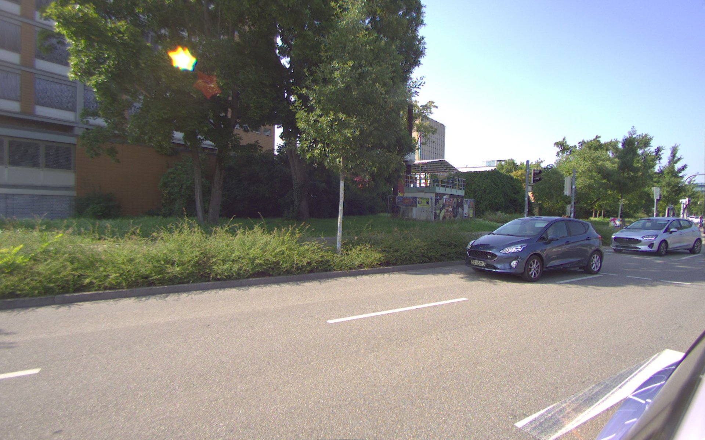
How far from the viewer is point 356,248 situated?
880cm

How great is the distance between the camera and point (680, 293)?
6.93 meters

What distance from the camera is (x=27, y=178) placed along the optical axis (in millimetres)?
19502

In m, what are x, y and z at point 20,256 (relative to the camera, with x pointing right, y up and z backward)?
(-5.43, -0.65, -6.05)

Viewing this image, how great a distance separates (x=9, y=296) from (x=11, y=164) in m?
18.3

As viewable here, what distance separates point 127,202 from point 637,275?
83.0 feet

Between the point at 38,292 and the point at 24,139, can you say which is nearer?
the point at 38,292

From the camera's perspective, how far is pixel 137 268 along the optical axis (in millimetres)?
6603

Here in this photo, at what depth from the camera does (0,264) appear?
607 centimetres

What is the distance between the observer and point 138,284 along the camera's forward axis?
6.78 meters

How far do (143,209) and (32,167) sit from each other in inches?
231

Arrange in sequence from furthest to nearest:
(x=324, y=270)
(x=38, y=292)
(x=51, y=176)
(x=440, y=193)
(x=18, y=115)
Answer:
(x=18, y=115) > (x=440, y=193) > (x=51, y=176) > (x=324, y=270) > (x=38, y=292)

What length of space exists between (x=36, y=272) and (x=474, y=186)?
45.0 m

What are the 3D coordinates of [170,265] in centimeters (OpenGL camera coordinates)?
(-340, -91, -700)

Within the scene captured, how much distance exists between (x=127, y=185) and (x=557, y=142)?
181 ft

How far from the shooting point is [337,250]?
9742 mm

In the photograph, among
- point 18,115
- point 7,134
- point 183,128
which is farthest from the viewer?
point 18,115

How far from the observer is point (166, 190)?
2347 centimetres

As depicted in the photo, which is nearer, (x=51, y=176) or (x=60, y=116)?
(x=51, y=176)

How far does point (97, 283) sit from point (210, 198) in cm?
1069

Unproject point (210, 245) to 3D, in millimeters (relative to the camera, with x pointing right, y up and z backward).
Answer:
(-2931, -615, -7787)

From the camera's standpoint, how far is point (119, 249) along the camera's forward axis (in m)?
6.74
